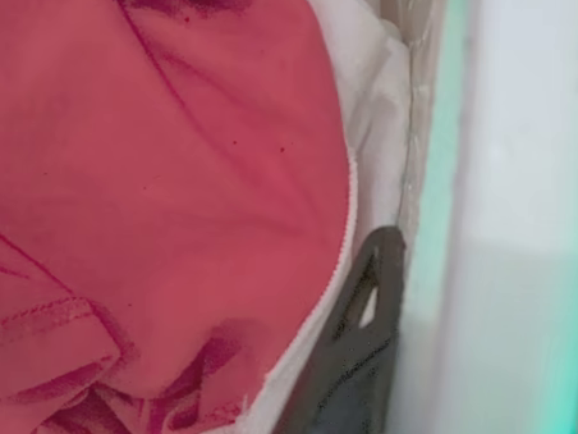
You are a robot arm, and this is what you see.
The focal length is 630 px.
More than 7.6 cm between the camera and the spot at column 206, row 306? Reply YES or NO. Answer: YES
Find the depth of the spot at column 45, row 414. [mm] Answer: Looks like 169 mm.
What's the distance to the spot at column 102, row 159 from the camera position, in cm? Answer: About 15.5 cm.
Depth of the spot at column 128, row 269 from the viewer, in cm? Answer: Estimated at 16.4 cm.
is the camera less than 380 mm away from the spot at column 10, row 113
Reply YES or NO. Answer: YES
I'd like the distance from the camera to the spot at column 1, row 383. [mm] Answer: Depth: 161 mm.
